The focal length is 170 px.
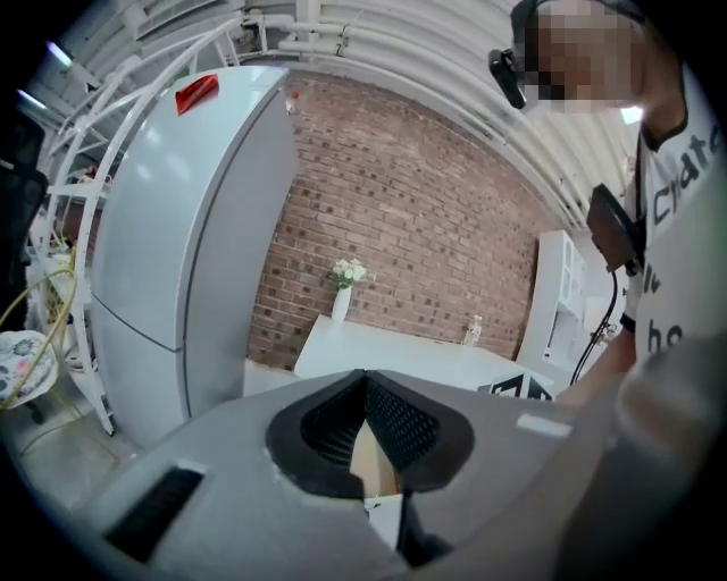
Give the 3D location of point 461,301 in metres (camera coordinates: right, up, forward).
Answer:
(0.701, -0.106, 1.111)

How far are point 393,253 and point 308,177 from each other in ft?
2.226

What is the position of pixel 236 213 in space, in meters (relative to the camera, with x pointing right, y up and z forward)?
(-0.393, 0.228, 0.443)

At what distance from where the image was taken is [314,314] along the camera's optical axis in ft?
3.060

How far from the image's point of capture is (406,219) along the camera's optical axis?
3.287 feet

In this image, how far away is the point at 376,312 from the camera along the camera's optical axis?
99.8cm

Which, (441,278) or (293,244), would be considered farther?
(441,278)

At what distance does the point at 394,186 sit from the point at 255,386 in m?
1.510

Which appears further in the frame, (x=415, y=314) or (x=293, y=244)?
(x=415, y=314)

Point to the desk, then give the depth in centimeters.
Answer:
(399, 347), 73.3 centimeters

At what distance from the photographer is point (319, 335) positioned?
62.0cm

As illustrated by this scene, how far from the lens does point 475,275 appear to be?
44.24 inches

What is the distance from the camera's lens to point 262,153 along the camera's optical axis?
43.7 cm

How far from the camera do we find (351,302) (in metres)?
0.968

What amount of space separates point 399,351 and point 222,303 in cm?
70.3

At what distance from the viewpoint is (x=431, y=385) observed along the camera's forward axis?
0.073m

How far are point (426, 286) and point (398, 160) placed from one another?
2.806 ft

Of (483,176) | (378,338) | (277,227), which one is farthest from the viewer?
(483,176)
